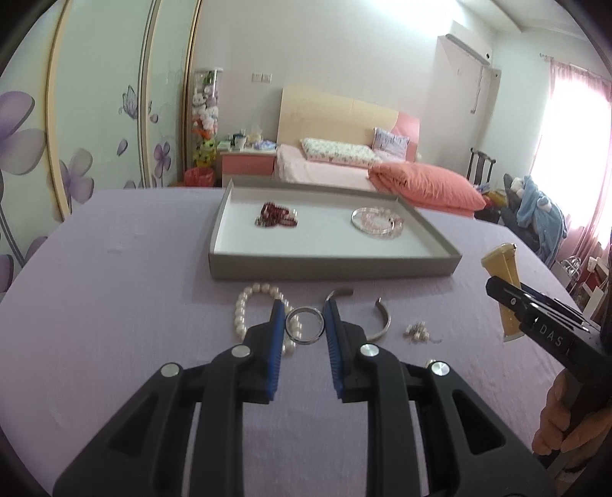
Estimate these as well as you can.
1. Work out whether the spot at pixel <285, 117> or the grey tray at <328, 269> is the more distant one.
The spot at pixel <285, 117>
2. How far back from the lens is the worktop at <114, 267> (inches)? A rough figure will do.
8 in
3. Give me the depth of the spot at pixel <258, 93>. I need it in inches. A rough figure will do.
69 in
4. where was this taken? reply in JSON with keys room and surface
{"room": "bedroom", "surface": "pale lilac tabletop"}
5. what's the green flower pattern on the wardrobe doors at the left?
The flowers on those doors are purple, not green.
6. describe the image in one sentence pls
A gripper is over a pale table with a string of pearl-like beads and other small jewelry-like items on it, plus a shallow grey-sided tray holding a dark red item and a pale beaded loop, with a bed and a bright curtained window behind.
